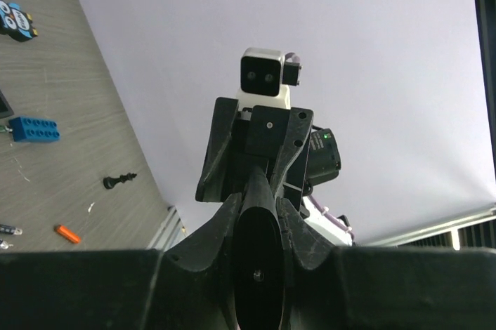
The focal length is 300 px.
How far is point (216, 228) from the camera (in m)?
0.096
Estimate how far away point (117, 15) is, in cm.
73.1
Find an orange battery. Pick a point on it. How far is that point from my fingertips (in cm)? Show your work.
Where the fingertips would meet: at (256, 199), depth ≈ 14.9 cm
Orange battery: at (61, 229), depth ≈ 44.5 cm
Ahead = object depth - fingertip depth = 44.5 - 14.9 = 29.6 cm
Right of the fingertips ≈ -29.6 cm
Down from the fingertips ≈ 8.2 cm
Straight-line distance = √(ahead² + right² + down²) = √(29.6² + (-29.6)² + 8.2²) = 42.7 cm
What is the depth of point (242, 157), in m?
0.294
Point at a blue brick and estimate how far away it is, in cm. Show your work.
Location: (34, 130)
Opposite edges: (34, 118), (34, 142)
Size in pixels = 142 - 118 = 24 px
Physical size ≈ 3.6 cm
Depth = focal length × physical size / size in pixels = 300 × 3.6 / 24 = 45.0 cm
